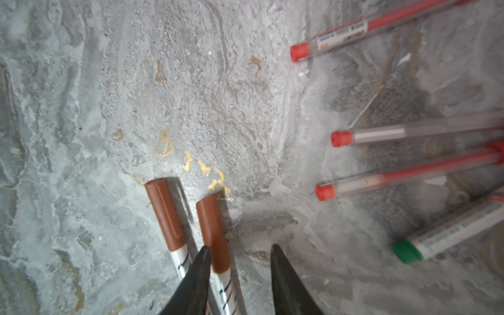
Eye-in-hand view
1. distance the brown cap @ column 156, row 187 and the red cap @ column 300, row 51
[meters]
They're about 0.11 m apart.
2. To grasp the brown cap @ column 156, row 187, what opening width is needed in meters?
Something like 0.01 m.
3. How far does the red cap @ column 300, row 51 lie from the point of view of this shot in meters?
Close to 0.10 m.
